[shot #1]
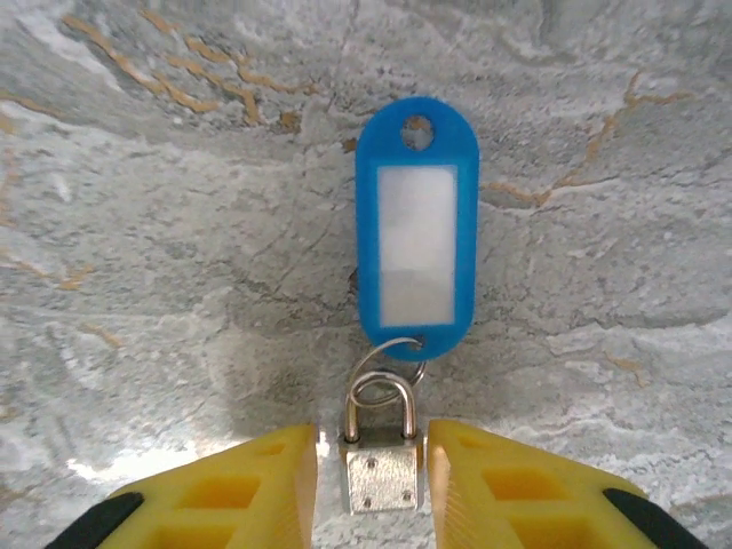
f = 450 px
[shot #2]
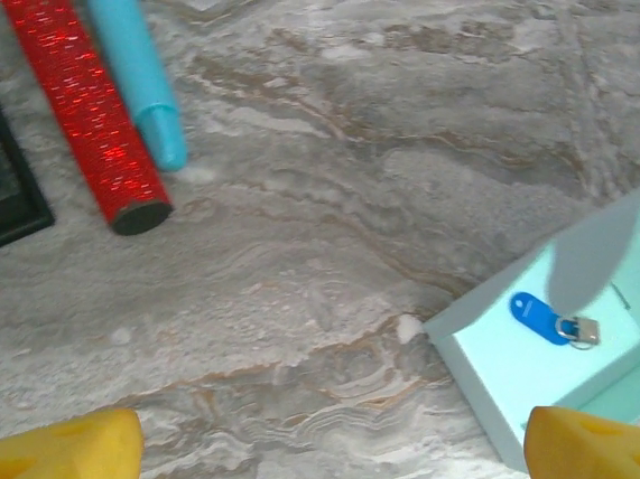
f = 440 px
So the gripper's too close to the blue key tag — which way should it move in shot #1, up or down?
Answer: down
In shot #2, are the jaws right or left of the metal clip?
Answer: left
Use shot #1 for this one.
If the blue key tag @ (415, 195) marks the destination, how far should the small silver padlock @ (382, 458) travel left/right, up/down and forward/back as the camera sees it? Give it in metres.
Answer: right by 0.006 meters, up by 0.054 meters and back by 0.012 meters
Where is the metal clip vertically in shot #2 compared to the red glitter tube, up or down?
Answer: down
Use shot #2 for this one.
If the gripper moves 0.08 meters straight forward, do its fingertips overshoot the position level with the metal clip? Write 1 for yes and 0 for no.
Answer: 0
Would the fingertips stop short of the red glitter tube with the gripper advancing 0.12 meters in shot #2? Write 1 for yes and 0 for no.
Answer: 1
